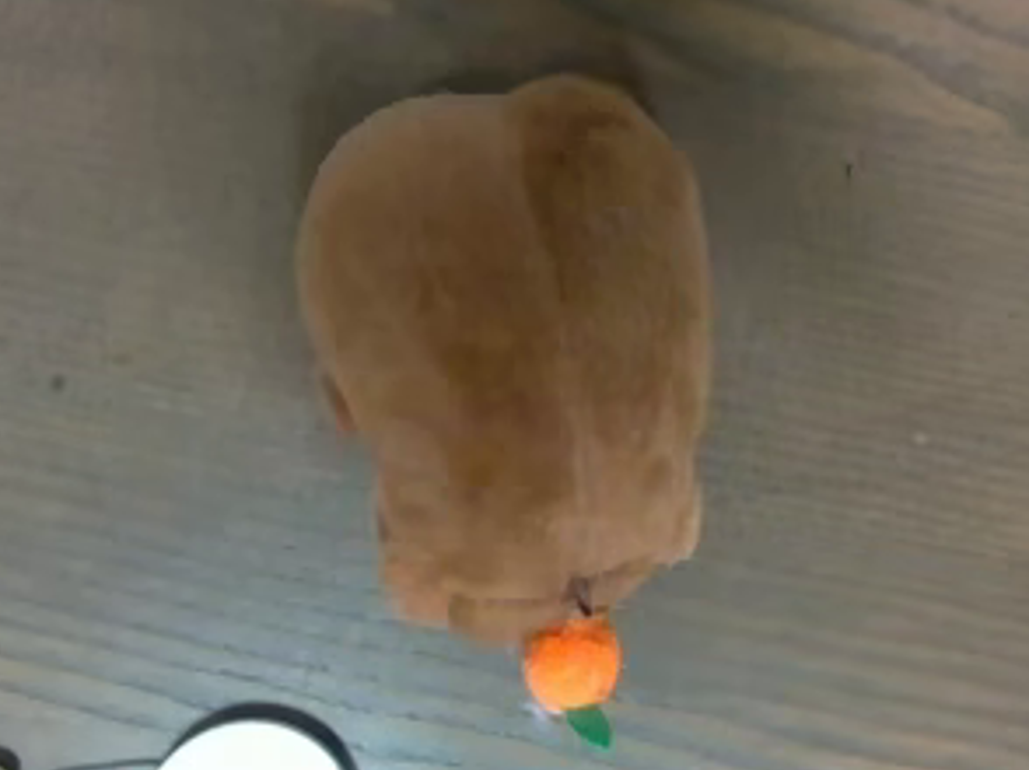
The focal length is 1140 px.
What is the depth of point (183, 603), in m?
0.274
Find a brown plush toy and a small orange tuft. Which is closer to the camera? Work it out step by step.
Brown plush toy: pixel (502, 243), depth ≈ 19.7 cm
Small orange tuft: pixel (572, 656), depth ≈ 23.5 cm
Depths: 19.7 < 23.5
Closer: brown plush toy
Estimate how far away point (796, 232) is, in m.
0.292
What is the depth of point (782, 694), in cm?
29.2
